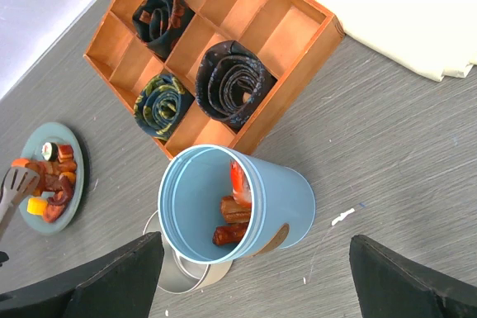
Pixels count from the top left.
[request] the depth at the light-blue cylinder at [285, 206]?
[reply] Somewhere near 0.311m.
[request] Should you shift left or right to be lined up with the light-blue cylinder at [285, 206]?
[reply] Should be right.
